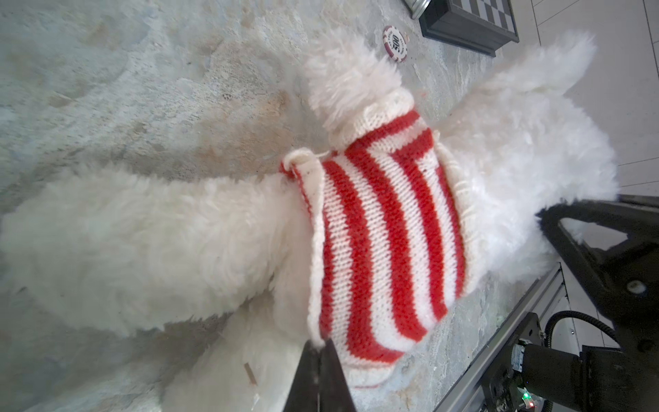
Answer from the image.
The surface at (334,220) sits 8.6 centimetres from the camera.
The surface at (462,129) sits 12.7 centimetres from the camera.
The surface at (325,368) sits 7.5 centimetres from the camera.
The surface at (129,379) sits 12.4 centimetres from the camera.
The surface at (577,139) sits 12.2 centimetres from the camera.
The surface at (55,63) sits 12.2 centimetres from the camera.
